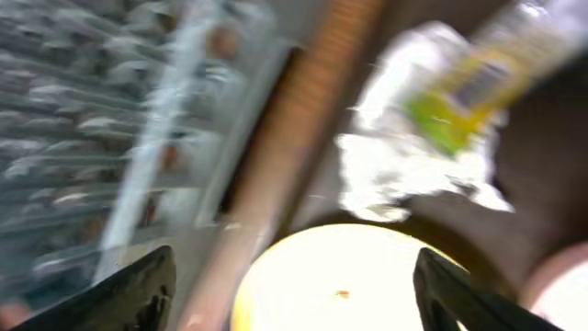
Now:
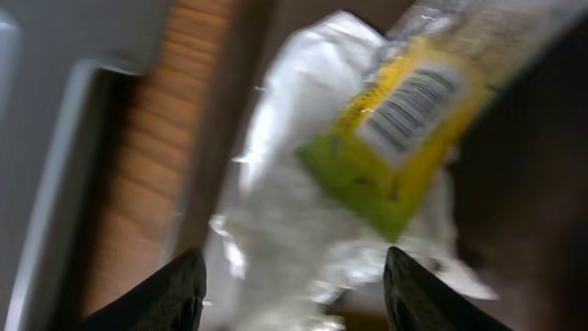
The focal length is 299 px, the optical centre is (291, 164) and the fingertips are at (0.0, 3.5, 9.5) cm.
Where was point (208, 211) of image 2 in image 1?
[328, 137]
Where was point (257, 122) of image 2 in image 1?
[373, 86]
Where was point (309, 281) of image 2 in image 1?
[390, 181]
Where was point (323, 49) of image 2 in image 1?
[424, 45]
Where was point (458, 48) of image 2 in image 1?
[512, 52]
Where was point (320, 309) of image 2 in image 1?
[394, 202]
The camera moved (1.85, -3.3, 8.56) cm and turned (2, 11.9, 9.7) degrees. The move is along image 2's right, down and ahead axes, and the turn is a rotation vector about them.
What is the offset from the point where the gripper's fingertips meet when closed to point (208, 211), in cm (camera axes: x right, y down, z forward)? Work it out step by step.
Same point in image 1: (328, 137)
Lens distortion: small
With the camera's turn undone = (328, 137) rotated by (-2, -11.9, -9.7) degrees = (262, 147)
Shift in y = 147 - 211 = -64 px
Pixels from centre = 147 - 164 = -17 px
Depth = (focal length × move down - pixels from centre × move ahead) / shift = (299 × (-3.3) - (-17) × 8.56) / (-64) = (-986.7 - (-145.52)) / (-64) = -841.18 / (-64) = 13.1 cm
Right of the camera = (x - centre x) × depth / focal length = (208 - 291) × 13.1 / 299 = -3.6 cm
Down from the camera = (y - centre y) × depth / focal length = (211 - 164) × 13.1 / 299 = 2.1 cm
From the fingertips = (right, down, depth) - fingertips = (-3.6, 2.1, 13.1) - (0.0, 3.5, 9.5) = (-3.6, -1.4, 3.6) cm
Would the fingertips close on that exact spot? no
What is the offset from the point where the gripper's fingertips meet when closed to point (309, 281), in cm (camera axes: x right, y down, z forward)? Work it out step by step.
Same point in image 1: (390, 181)
Lens distortion: small
With the camera's turn undone = (390, 181) rotated by (-2, -11.9, -9.7) degrees = (327, 179)
Shift in y = 179 - 281 = -102 px
Pixels from centre = 179 - 164 = 15 px
Depth = (focal length × move down - pixels from centre × move ahead) / shift = (299 × (-3.3) - 15 × 8.56) / (-102) = (-986.7 - 128.4) / (-102) = -1115.1 / (-102) = 10.9 cm
Right of the camera = (x - centre x) × depth / focal length = (309 - 291) × 10.9 / 299 = 0.7 cm
Down from the camera = (y - centre y) × depth / focal length = (281 - 164) × 10.9 / 299 = 4.3 cm
From the fingertips = (right, down, depth) - fingertips = (0.7, 4.3, 10.9) - (0.0, 3.5, 9.5) = (0.7, 0.8, 1.4) cm
Would the fingertips close on that exact spot? maybe
